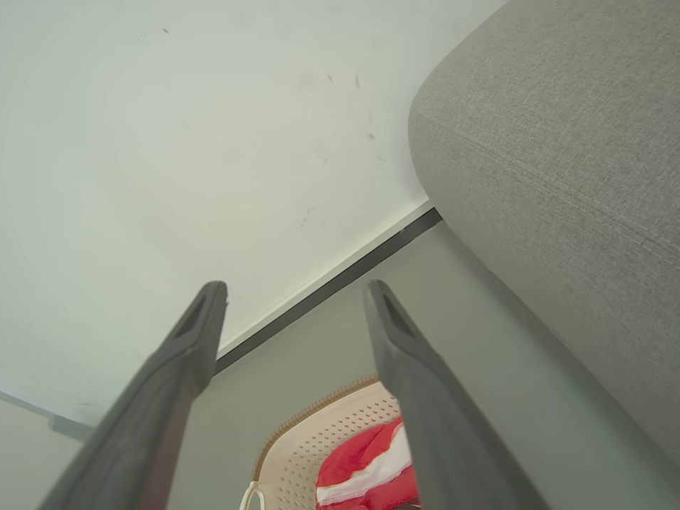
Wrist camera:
Prompt: How far is pixel 189,119 from where the picture was taken?
(a) 14.7 centimetres
(b) 35.9 centimetres
(c) 23.0 centimetres
(d) 56.2 centimetres
Response: d

Prompt: Give the depth of pixel 651,196 relative to the camera.
(a) 20.8 centimetres
(b) 33.1 centimetres
Response: a

Prompt: How far away from the viewer does pixel 557,395 sit?
(a) 87.8 centimetres
(b) 44.9 centimetres
(c) 171.7 centimetres
(d) 23.0 centimetres
Response: b

Prompt: camera to pixel 276,44 distance pls
(a) 96.3 centimetres
(b) 53.5 centimetres
Response: b

Prompt: Which one is less deep in the scene, pixel 499,139 or pixel 500,285?
(a) pixel 499,139
(b) pixel 500,285
Response: a

Prompt: Where along the depth axis is pixel 216,145, counting from the camera?
(a) 59.2 centimetres
(b) 37.8 centimetres
Response: a

Prompt: Checking: how far is pixel 651,196 from pixel 276,44?
(a) 12.6 centimetres
(b) 51.5 centimetres
(c) 25.5 centimetres
Response: b

